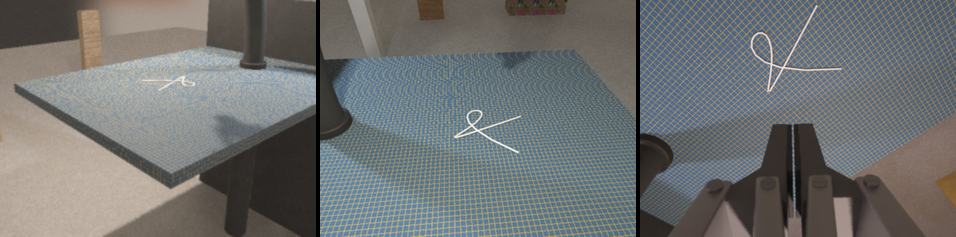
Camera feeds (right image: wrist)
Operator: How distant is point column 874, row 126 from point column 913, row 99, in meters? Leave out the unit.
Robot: 0.088
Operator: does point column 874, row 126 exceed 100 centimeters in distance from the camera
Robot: No
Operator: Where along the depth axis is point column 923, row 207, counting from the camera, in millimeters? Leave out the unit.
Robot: 1669
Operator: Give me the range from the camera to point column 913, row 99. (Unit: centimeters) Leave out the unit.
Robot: 41.6
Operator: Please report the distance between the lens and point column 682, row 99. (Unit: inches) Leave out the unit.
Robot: 15.4
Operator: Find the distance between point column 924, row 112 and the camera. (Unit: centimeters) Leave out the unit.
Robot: 43.2
